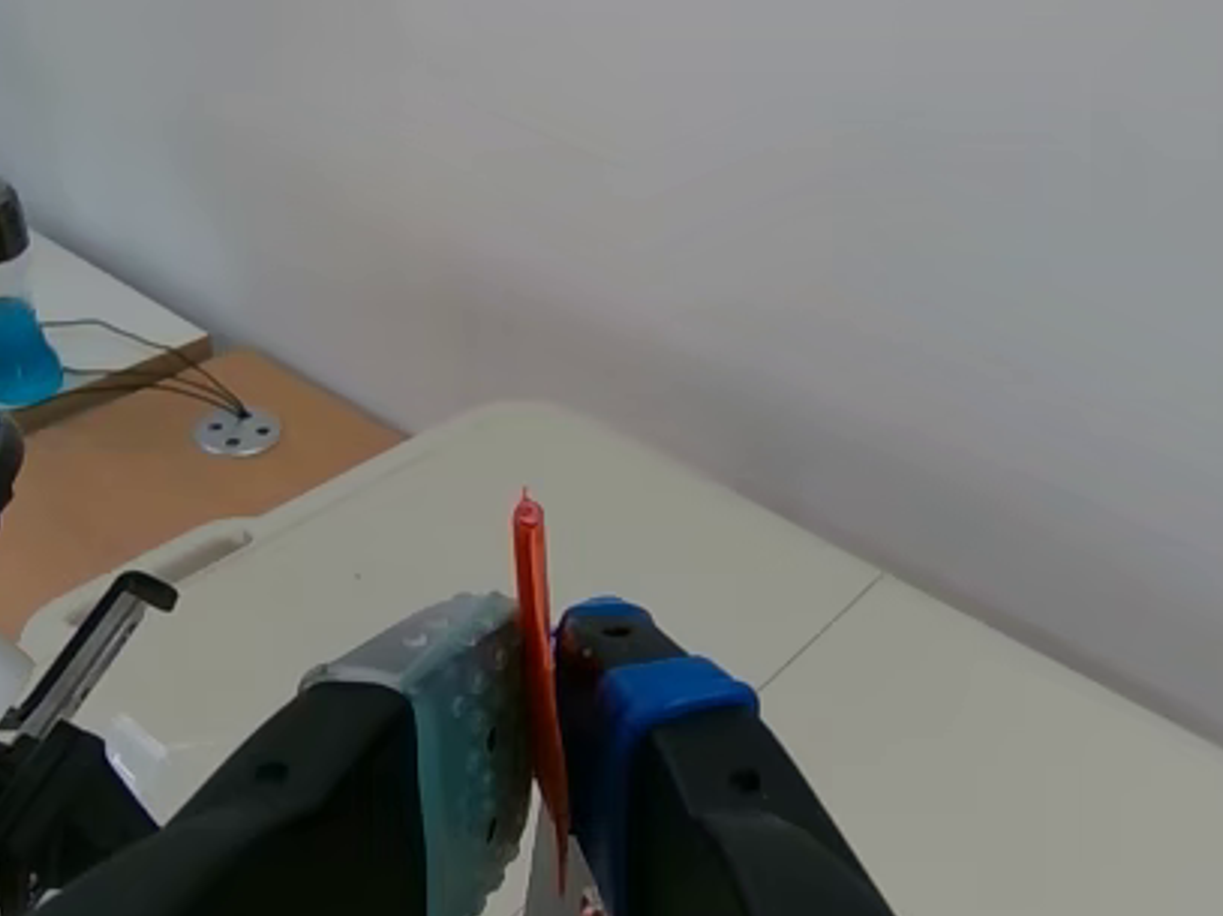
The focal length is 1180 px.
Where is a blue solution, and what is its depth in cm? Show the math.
Pixel: (16, 364)
Endpoints: (13, 300), (22, 404)
Span in the image = sqrt((22 - 13)**2 + (404 - 300)**2) = 104 px
Physical span ~ 9.2 cm
Depth = focal length * physical span / span in the image = 1180 * 9.2 / 104 = 104.4 cm
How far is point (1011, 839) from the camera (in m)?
0.529
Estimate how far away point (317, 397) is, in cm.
111.4
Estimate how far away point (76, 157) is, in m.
1.175
